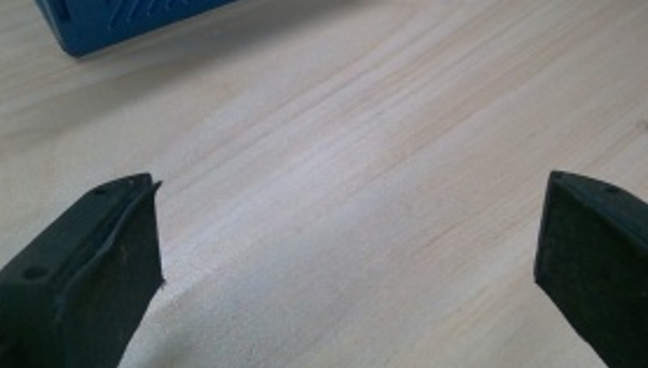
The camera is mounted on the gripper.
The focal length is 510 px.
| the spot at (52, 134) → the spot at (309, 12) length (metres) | 0.096 |
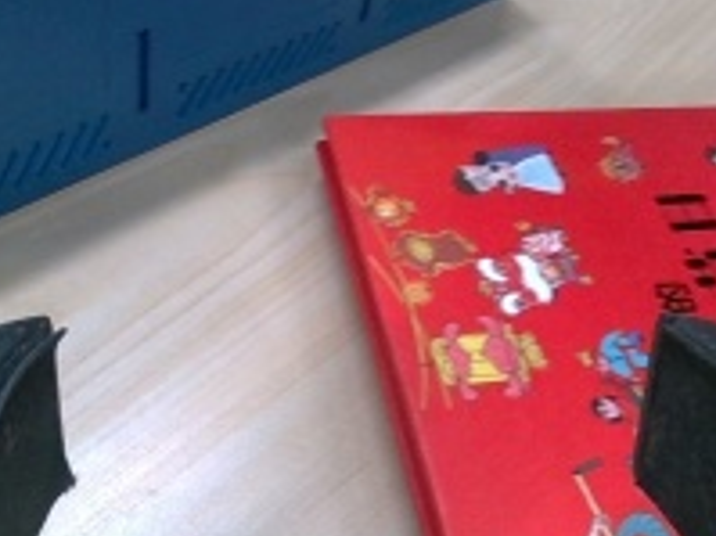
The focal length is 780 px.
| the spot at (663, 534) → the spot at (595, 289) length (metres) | 0.059 |
